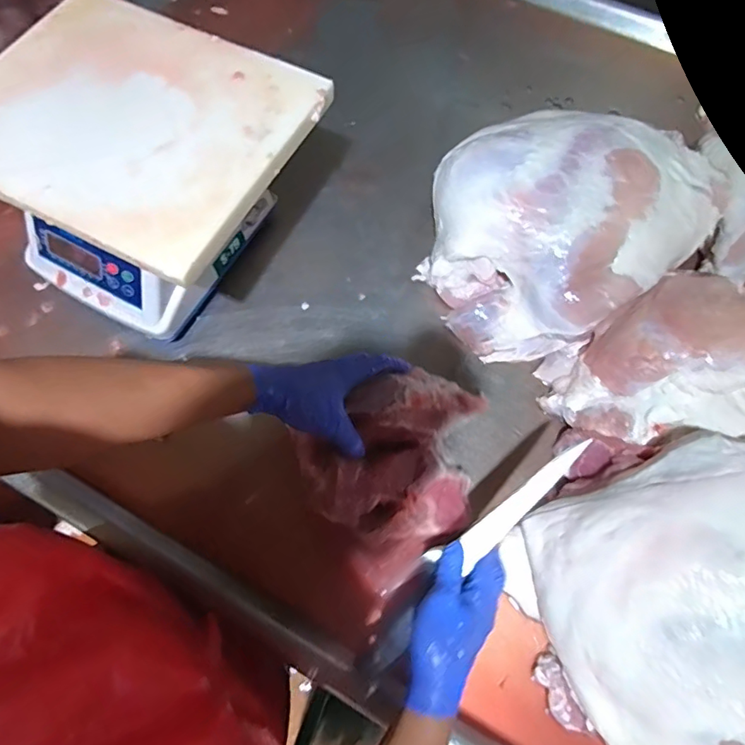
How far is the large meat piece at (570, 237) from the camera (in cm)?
66.0
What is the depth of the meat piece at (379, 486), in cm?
53.9
